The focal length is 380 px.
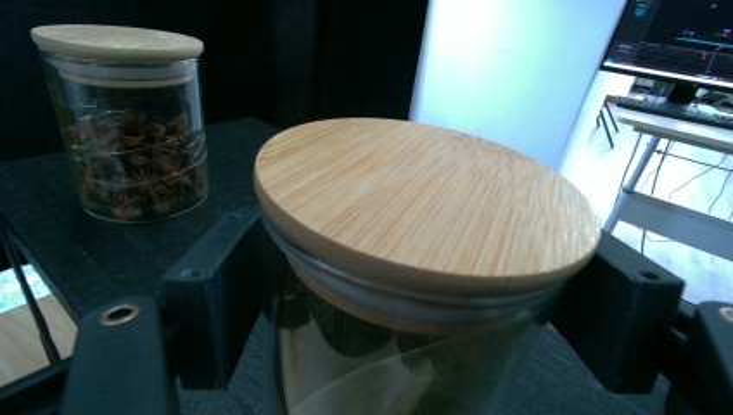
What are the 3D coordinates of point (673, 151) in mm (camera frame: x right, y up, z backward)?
(1332, 240, -1613)

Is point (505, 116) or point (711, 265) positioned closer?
point (505, 116)

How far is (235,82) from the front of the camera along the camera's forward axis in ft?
4.317

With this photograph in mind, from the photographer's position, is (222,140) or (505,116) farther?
(505,116)

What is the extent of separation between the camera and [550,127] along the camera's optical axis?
152.4 cm

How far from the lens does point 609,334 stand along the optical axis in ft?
0.230

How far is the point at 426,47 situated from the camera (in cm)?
161.2

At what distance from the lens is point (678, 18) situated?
4.111 feet

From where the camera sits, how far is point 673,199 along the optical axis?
1527mm

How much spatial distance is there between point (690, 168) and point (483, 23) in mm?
1113

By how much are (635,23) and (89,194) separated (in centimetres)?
168.3

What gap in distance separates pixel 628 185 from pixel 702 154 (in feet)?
1.485

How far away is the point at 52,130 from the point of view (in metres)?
0.962

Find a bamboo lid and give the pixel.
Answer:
(424, 199)

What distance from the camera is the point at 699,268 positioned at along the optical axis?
172.5 centimetres

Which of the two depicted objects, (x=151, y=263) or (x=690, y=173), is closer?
(x=151, y=263)

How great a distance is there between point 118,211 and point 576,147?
1.858 m

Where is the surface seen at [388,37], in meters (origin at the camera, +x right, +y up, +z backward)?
(0.085, 0.632, -1.397)
